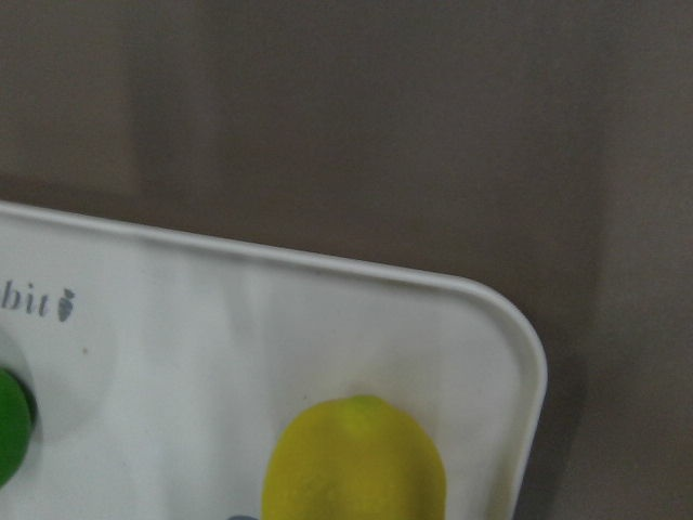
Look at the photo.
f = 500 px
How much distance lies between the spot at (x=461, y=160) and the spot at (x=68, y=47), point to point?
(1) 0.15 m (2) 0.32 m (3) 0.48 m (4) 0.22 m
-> 1
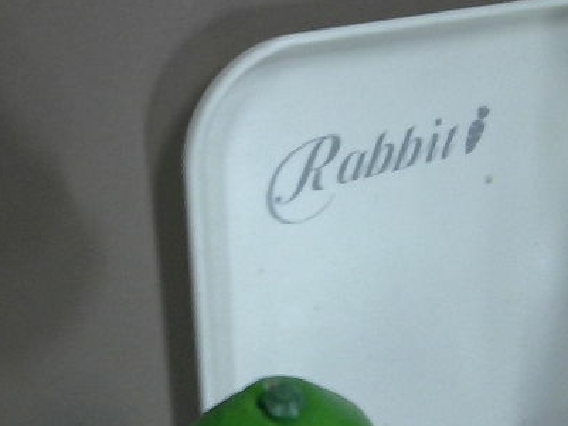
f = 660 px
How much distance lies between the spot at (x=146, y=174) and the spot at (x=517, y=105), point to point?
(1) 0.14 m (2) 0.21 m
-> 1
